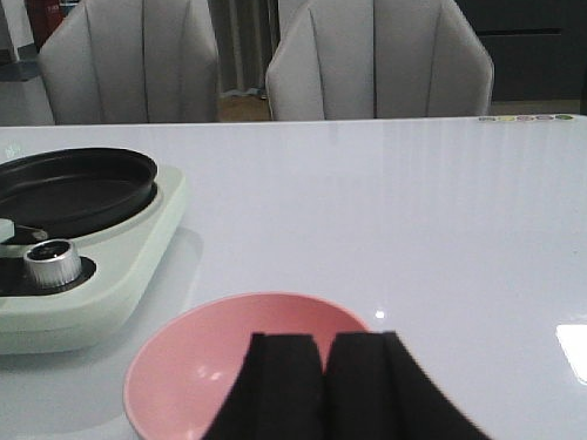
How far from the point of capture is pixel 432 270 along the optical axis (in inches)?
19.49

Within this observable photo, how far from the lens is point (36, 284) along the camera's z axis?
38.6 centimetres

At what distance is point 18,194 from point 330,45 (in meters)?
0.886

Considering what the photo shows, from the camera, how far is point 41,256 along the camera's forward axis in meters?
0.385

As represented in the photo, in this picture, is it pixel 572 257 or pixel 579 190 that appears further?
pixel 579 190

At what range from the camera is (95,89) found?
5.286ft

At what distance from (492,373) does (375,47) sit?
1.050 m

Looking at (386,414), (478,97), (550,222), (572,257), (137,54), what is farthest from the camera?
(137,54)

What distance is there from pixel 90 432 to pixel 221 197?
1.129ft

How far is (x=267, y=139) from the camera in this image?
2.758ft

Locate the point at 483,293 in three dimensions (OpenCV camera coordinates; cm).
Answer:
(15.1, 5.9, 45.8)

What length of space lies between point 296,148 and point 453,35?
59.9 cm

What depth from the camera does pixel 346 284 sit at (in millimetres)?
483

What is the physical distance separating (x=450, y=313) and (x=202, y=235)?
0.850 ft

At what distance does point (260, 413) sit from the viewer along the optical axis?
9.2 centimetres

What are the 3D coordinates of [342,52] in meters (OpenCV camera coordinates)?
(0.109, -0.374, 1.288)

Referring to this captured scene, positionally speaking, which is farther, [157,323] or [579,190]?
[579,190]

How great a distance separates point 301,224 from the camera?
23.15 inches

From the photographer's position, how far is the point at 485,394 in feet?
1.179

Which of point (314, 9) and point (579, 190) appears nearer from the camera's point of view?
point (579, 190)

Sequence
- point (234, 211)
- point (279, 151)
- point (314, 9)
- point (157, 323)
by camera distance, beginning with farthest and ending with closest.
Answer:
point (314, 9), point (279, 151), point (234, 211), point (157, 323)

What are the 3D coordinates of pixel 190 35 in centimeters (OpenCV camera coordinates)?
(-26.5, -47.7, 151.2)

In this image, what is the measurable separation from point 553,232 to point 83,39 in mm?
1395
